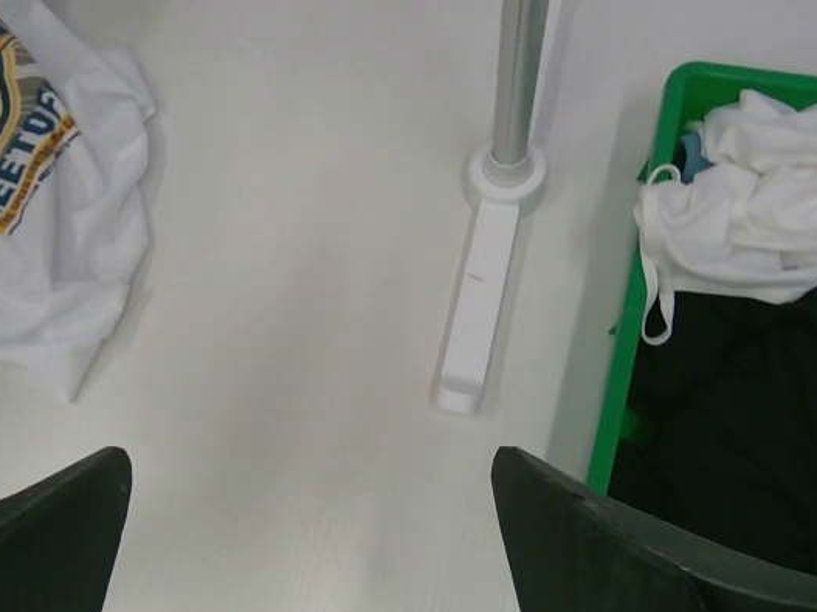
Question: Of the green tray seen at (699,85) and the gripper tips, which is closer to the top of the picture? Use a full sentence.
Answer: The green tray seen at (699,85) is closer to the top edge than the gripper tips.

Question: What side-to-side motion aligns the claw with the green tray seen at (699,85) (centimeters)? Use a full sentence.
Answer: The lateral move that lines the hand up with the green tray seen at (699,85) is 25.9 centimeters to the right.

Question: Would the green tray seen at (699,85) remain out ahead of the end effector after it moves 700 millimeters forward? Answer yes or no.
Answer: No

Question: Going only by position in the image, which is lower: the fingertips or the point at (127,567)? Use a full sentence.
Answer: In the image, the point at (127,567) appears lower than the fingertips.

